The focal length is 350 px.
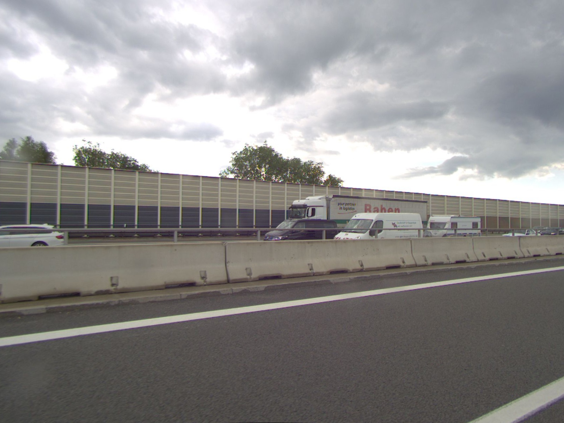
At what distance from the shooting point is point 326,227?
10.8m

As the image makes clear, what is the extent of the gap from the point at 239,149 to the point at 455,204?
3665 cm

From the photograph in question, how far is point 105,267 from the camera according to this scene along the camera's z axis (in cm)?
609

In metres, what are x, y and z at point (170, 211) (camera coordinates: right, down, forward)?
(-10.63, 0.03, 32.61)

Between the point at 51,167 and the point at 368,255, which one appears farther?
the point at 51,167

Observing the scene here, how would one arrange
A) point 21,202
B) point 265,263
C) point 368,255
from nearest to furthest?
point 265,263
point 368,255
point 21,202

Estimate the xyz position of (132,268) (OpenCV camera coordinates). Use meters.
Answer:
(-2.77, 1.01, 6.29)

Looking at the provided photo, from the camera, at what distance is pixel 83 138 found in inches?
2573

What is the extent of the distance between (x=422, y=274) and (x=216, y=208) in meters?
28.1

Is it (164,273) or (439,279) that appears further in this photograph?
(439,279)

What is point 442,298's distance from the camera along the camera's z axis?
6702 mm

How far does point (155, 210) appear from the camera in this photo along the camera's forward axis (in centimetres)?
3185

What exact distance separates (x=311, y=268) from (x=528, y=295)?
14.2ft

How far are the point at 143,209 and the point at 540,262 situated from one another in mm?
28867

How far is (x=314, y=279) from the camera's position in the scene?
26.1ft

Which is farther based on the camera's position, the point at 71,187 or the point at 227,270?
the point at 71,187

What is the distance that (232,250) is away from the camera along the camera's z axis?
24.4 ft

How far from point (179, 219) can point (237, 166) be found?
21.2 m

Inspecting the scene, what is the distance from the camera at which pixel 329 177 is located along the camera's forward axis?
67350 millimetres

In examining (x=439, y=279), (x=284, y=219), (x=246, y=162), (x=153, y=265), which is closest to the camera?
(x=153, y=265)

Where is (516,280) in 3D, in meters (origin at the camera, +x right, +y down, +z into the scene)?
(5.66, 1.61, 8.56)

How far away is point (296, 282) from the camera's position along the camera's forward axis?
296 inches

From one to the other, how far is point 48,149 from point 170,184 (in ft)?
175
